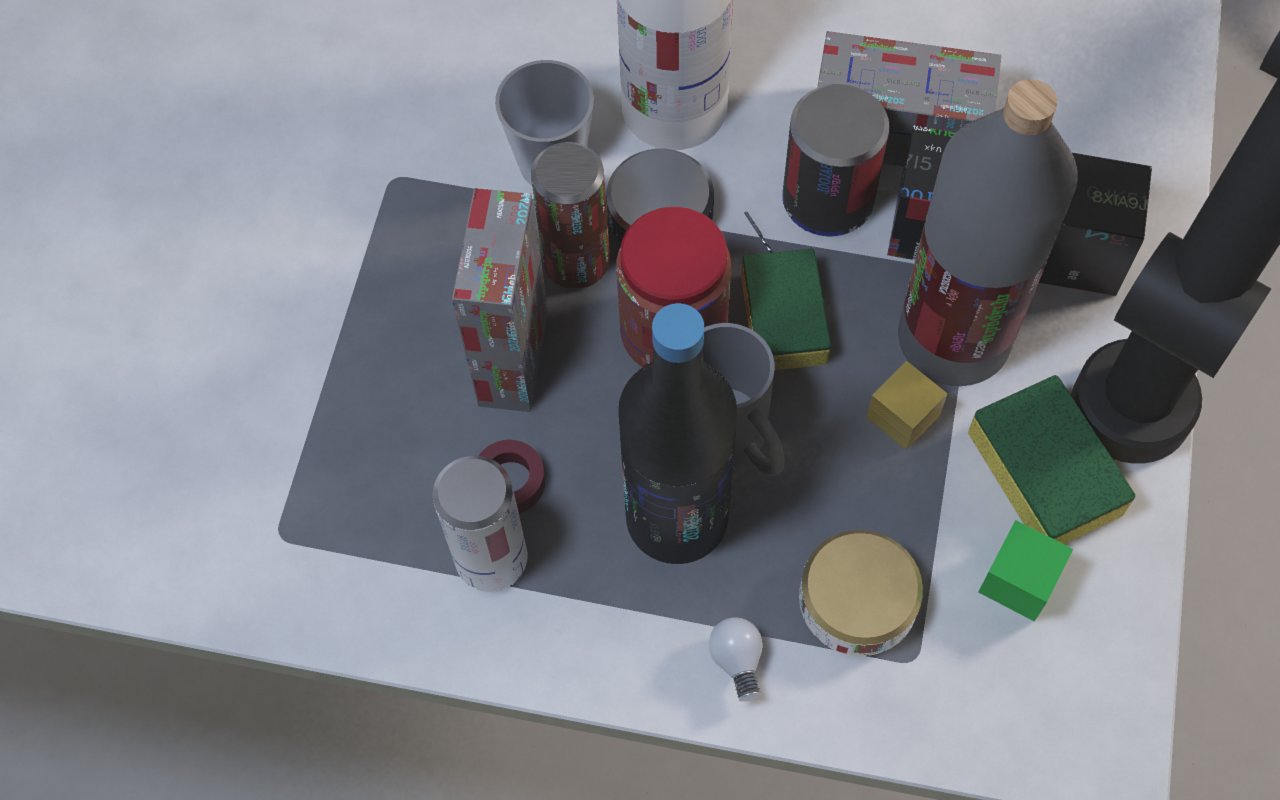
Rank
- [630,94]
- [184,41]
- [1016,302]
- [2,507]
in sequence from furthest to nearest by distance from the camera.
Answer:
[184,41] > [630,94] > [2,507] > [1016,302]

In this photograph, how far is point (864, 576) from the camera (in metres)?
1.19

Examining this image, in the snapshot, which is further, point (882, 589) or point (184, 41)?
point (184, 41)

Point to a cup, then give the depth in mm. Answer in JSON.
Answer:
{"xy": [543, 109], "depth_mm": 1356}

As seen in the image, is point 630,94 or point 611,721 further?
point 630,94

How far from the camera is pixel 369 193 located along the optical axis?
1369mm

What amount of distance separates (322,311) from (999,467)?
0.53m

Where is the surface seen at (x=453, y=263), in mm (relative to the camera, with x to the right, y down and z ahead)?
(-148, -108, 1339)

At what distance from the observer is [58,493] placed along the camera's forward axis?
1.26 m

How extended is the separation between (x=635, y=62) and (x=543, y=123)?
11.3 cm

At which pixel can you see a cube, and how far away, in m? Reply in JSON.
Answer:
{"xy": [1025, 570], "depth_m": 1.175}

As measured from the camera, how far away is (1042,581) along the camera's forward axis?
1.17 metres

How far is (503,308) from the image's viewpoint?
1132 mm

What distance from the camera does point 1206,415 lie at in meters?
2.22

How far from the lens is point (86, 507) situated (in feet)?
4.12

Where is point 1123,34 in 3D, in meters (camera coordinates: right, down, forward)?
(0.408, -0.309, 1.422)

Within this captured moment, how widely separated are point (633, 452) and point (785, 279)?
27.5 cm

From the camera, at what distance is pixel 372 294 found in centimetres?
132.8

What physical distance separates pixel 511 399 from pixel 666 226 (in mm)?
179
